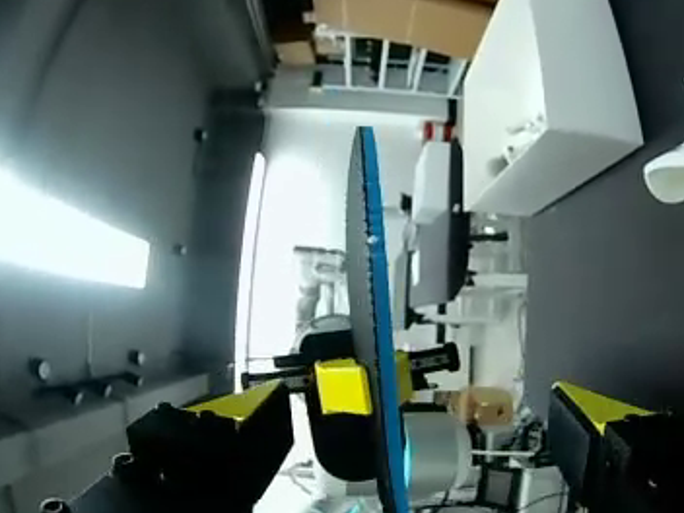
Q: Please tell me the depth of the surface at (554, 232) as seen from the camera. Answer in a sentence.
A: It's about 2.1 ft away.
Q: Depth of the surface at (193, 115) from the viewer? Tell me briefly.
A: Looks like 15.1 ft.
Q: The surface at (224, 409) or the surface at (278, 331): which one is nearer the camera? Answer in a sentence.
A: It looks like the surface at (224, 409) is nearer.
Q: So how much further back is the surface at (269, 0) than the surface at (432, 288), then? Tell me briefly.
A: Around 8.3 ft deeper.
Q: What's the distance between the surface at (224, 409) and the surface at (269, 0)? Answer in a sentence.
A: They're about 17.9 ft apart.
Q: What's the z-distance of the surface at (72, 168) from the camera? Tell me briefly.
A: Maybe 8.7 ft.
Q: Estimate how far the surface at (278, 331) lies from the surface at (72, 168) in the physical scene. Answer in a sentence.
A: I'd say 10.2 ft.
